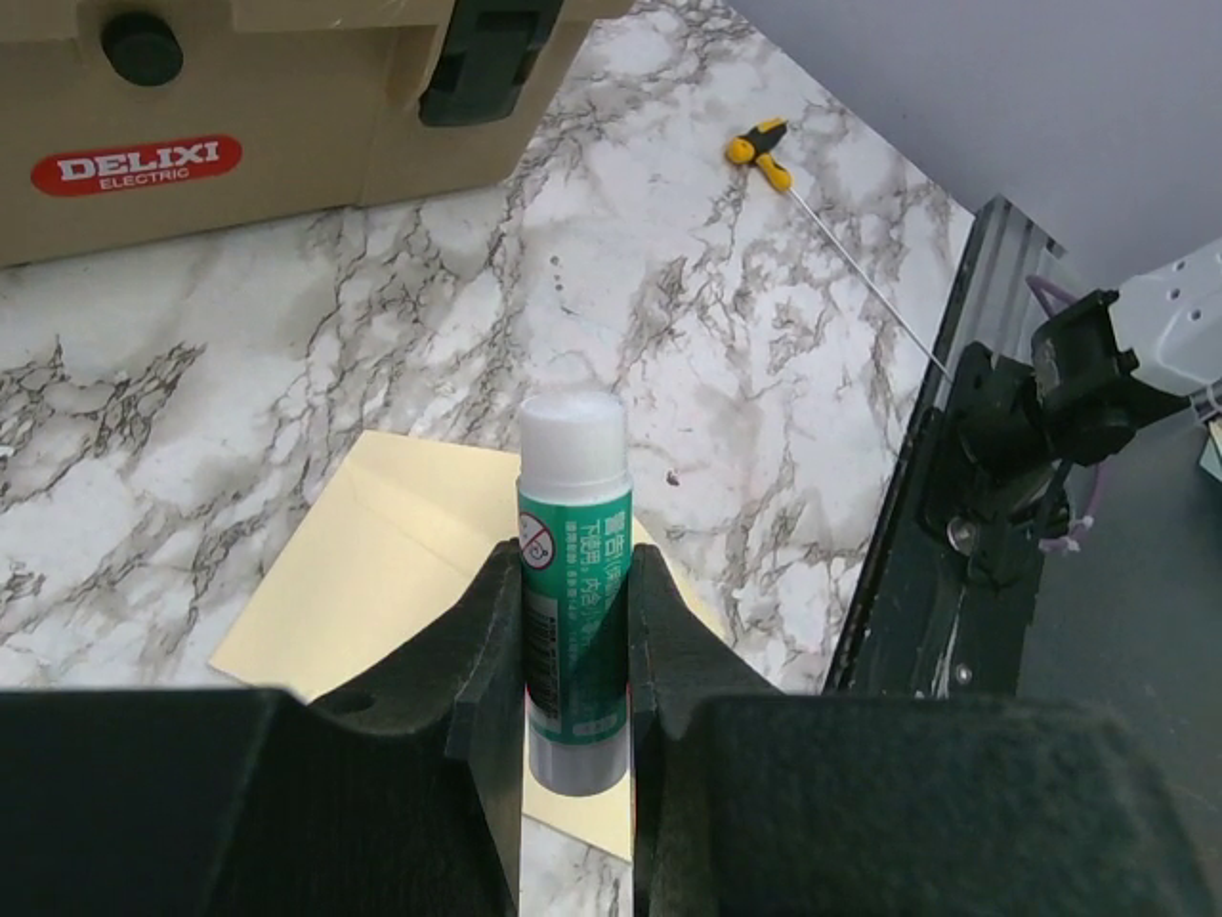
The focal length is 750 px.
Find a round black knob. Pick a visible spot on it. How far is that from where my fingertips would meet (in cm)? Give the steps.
Where the fingertips would meet: at (583, 562), depth ~ 14.9 cm
Round black knob: at (142, 48), depth ~ 25.1 cm
Forward = object depth - fingertip depth = 25.1 - 14.9 = 10.2 cm
Right of the fingertips ~ -15.4 cm
Down from the fingertips ~ -16.1 cm
Straight-line distance = sqrt(forward**2 + right**2 + down**2) = sqrt(10.2**2 + (-15.4)**2 + (-16.1)**2) = 24.5 cm
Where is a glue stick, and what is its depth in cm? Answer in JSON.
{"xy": [575, 486], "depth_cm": 11.6}
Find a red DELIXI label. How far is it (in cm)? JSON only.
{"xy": [201, 157], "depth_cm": 32.0}
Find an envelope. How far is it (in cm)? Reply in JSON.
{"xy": [409, 516], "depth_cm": 37.1}
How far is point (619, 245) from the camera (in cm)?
50.0
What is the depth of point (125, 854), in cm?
3.0
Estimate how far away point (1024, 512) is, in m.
0.559
